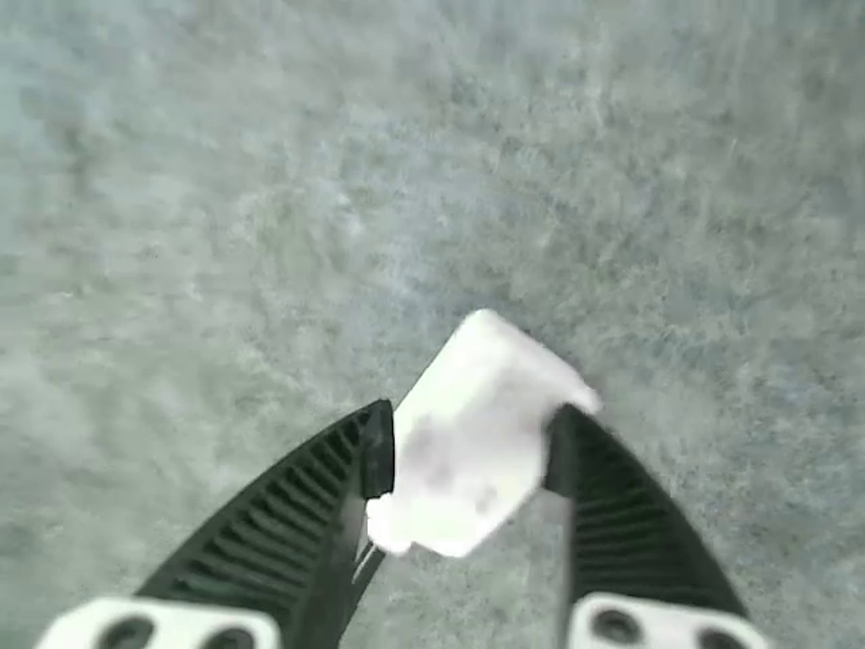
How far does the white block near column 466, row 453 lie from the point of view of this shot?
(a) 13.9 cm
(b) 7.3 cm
(a)

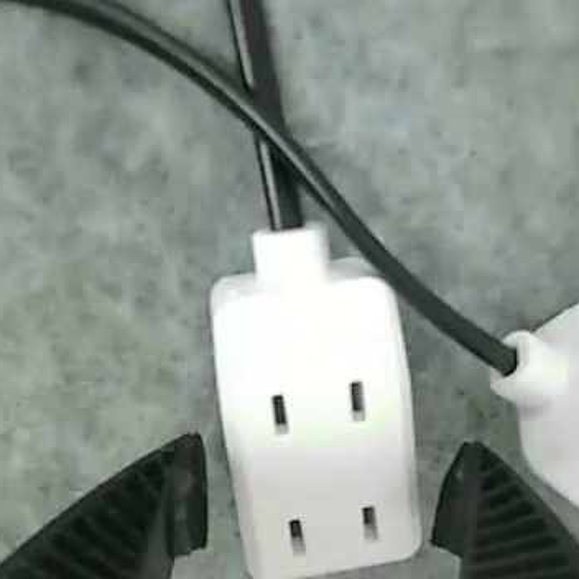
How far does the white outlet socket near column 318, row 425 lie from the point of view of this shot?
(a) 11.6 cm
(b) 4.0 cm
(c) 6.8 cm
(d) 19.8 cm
(a)

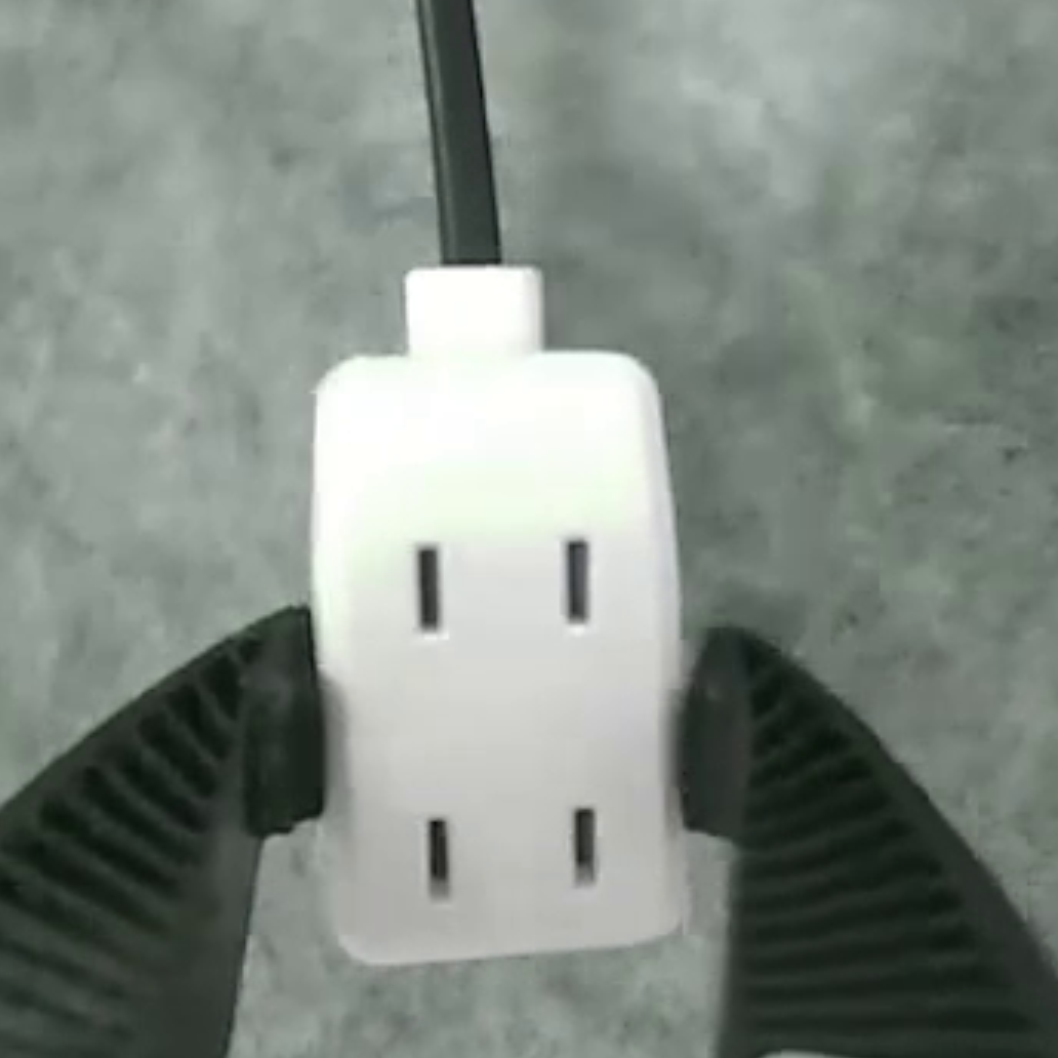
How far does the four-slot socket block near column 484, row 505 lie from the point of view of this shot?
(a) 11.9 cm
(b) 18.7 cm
(a)

